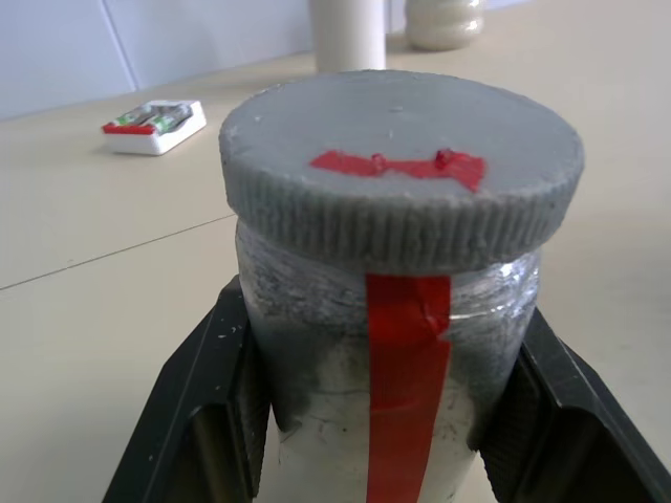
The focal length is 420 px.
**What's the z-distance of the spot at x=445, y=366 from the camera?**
0.056 m

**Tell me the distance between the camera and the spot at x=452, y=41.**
0.523 m

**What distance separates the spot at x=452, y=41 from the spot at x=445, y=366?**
0.564 m

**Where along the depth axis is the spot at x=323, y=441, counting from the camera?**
0.067 m

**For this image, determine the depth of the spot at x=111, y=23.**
0.546 m

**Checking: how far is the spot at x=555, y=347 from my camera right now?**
0.065 m

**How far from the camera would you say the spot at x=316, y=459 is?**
0.070 m

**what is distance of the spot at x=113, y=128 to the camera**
0.383 m

